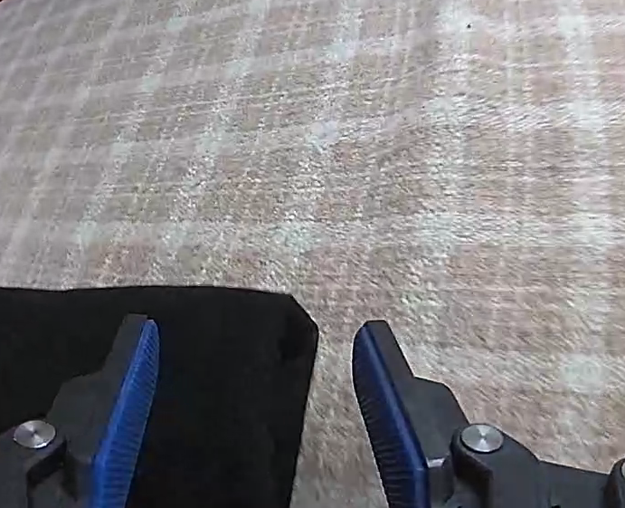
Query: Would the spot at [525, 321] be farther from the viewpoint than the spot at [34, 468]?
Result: Yes.
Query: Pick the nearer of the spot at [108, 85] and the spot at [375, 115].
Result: The spot at [375, 115].
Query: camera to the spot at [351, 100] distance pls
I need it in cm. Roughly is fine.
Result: About 20 cm.
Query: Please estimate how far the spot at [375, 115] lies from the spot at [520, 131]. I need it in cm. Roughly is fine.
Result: About 5 cm.
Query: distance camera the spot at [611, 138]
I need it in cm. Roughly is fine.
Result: About 16 cm.
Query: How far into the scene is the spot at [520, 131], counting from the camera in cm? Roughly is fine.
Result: About 17 cm.
